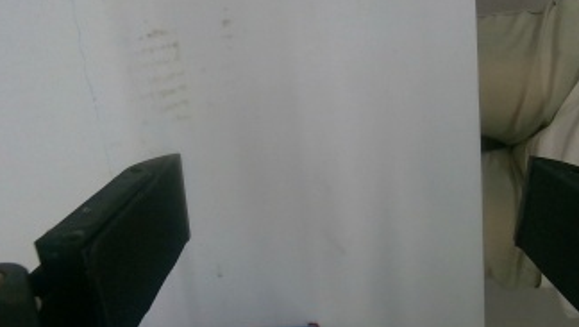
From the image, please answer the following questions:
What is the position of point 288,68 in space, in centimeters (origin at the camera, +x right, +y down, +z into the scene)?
(0.0, -7.1, 28.9)

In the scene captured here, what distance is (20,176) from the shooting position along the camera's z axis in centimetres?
33.7

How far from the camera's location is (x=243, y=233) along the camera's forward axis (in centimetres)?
32.5

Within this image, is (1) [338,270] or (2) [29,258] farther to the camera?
(2) [29,258]

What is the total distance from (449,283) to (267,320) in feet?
0.514

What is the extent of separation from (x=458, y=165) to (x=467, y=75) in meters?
0.067

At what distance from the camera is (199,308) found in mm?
346

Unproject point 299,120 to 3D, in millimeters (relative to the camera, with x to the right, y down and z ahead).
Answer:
(8, -33, 298)

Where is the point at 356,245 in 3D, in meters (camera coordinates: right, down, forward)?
(0.055, 0.067, 0.316)

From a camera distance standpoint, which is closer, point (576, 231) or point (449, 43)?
point (576, 231)

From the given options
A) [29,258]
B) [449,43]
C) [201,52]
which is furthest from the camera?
[29,258]

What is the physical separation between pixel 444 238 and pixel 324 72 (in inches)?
6.37

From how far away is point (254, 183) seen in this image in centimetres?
31.4

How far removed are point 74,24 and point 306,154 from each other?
20.4cm

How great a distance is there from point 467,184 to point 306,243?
13.5 cm

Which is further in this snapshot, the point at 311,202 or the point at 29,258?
the point at 29,258

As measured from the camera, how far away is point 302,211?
314mm

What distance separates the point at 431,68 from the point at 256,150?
146 millimetres

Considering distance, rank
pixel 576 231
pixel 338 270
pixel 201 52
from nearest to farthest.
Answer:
1. pixel 576 231
2. pixel 201 52
3. pixel 338 270

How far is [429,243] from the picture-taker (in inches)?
12.11

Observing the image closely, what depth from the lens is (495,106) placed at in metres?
0.428

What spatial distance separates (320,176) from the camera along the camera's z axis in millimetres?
306

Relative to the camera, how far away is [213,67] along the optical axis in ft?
0.972
